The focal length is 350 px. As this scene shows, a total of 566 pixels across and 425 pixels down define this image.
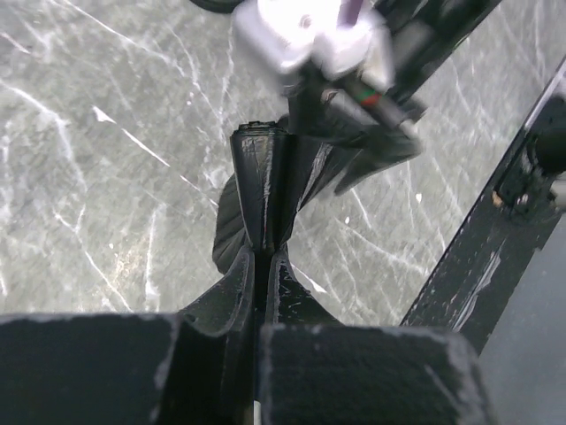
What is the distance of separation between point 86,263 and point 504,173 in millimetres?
540

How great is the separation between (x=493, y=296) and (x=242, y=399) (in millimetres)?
494

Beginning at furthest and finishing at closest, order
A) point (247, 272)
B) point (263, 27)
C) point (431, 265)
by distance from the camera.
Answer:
point (431, 265)
point (263, 27)
point (247, 272)

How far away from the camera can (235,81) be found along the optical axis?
400mm

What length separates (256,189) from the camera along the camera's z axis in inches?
5.11

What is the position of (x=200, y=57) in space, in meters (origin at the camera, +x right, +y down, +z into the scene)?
(-0.093, -0.178, 0.392)

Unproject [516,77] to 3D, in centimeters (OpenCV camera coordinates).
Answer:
(34.8, -20.4, 50.8)

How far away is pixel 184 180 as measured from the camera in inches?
14.83

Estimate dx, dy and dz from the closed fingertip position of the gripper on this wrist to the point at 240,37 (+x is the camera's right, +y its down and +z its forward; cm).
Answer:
(-1.2, -9.7, 0.5)

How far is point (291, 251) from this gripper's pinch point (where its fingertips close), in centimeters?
25.3

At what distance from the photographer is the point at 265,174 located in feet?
0.422

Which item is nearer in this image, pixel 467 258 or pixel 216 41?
pixel 216 41

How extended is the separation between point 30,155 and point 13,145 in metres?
0.017

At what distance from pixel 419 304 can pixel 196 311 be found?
0.416 m

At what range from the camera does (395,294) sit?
430 mm

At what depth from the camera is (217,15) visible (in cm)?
40.1

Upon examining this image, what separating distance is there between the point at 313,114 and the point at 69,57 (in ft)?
1.046

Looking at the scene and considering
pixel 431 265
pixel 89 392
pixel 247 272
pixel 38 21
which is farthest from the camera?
pixel 431 265

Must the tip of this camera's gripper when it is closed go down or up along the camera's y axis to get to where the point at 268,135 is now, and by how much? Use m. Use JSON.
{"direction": "up", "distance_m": 0.047}

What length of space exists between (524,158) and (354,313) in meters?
0.336

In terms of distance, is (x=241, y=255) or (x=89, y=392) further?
(x=241, y=255)

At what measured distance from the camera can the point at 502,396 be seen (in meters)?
0.453

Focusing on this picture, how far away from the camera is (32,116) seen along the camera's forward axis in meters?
0.344

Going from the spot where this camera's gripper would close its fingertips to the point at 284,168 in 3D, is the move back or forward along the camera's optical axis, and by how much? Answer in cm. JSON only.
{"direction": "back", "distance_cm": 1.8}

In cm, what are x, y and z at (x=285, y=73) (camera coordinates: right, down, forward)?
(0.1, -5.9, 14.5)

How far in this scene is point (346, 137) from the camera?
192mm

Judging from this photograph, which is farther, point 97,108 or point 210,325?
point 97,108
